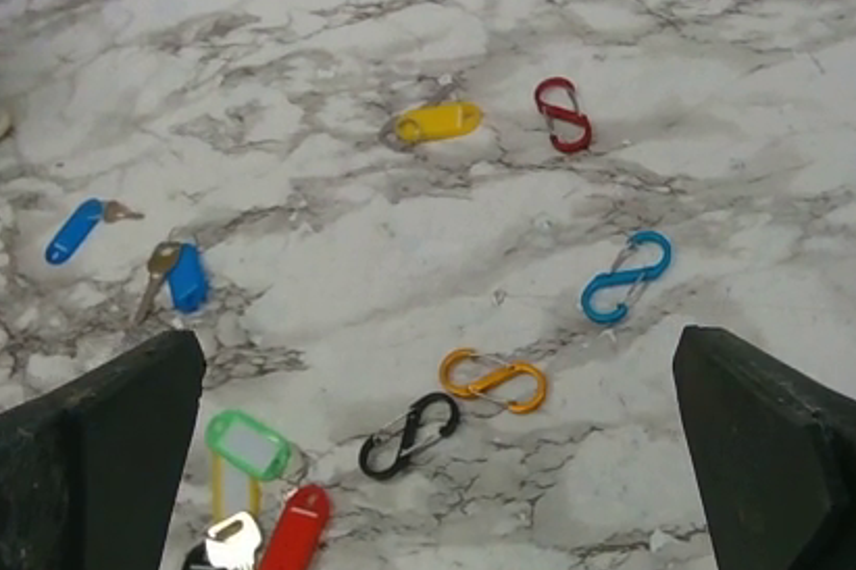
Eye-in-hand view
Wiping the photo from its left edge toward its right edge, which gets reached sooner, the red-tagged key near column 307, row 510 or the orange clip near column 509, row 369?
Answer:
The red-tagged key.
If the picture were rotated 270 degrees clockwise, would the orange clip near column 509, row 369 appear below or above the red-tagged key near column 307, row 510?
Answer:
Above.
